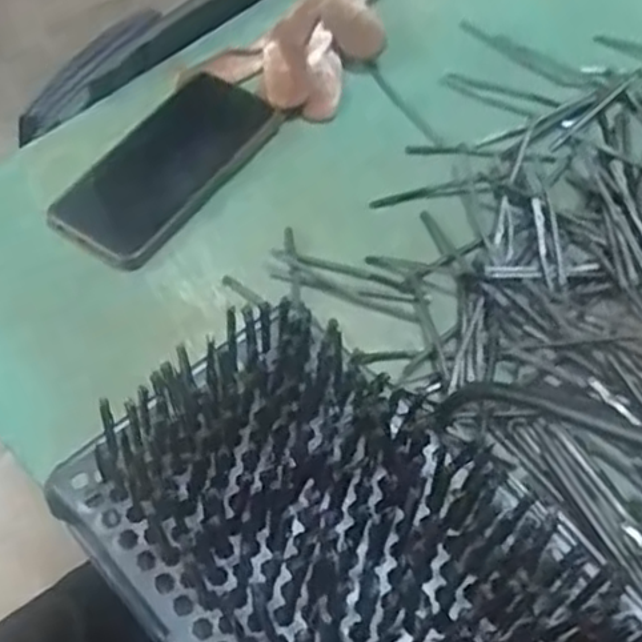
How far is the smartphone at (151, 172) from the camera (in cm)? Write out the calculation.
Opposite edges: (85, 250), (248, 90)
Actual span parallel to the image plane ~ 15.1 cm
Apparent span = sqrt((248 - 85)**2 + (250 - 90)**2) = 228 px
Focal length ~ 820 px
Distance from the camera = focal length * actual span / apparent span = 820 * 15.1 / 228 = 54.3 cm
